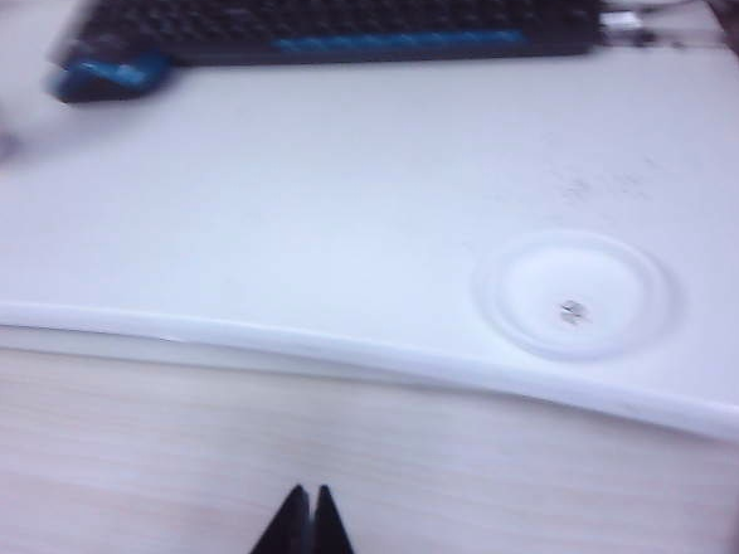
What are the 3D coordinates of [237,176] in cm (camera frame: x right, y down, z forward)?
(-7.8, -5.9, 33.7)

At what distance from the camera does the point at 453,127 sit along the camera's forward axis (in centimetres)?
34.3

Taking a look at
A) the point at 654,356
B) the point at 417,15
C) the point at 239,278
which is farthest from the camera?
the point at 417,15

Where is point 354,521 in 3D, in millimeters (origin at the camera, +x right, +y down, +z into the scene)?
(-6, 104, 245)

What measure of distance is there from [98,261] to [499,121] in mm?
237

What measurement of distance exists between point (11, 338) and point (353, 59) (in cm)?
28.5

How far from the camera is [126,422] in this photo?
0.296 metres

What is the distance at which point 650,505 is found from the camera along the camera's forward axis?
23.2 centimetres

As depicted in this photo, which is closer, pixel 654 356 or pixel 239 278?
pixel 654 356

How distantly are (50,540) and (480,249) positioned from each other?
235 millimetres

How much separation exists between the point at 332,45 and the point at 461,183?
0.581 feet

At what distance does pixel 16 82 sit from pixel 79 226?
264 mm

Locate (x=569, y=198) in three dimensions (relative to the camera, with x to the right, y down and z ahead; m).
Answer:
(0.098, -0.039, 0.282)

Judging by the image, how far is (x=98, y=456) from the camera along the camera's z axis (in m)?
0.285

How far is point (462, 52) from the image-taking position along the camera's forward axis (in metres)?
0.393

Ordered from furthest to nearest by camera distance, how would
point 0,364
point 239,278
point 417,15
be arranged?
1. point 417,15
2. point 0,364
3. point 239,278

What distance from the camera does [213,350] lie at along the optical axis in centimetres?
28.2

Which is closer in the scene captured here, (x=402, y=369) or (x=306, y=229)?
(x=402, y=369)

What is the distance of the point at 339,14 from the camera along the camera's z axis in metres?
0.423

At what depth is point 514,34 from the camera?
380mm

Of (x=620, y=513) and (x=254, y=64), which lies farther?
(x=254, y=64)

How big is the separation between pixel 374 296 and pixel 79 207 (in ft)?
0.652

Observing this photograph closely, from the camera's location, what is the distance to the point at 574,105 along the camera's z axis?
34.1 cm
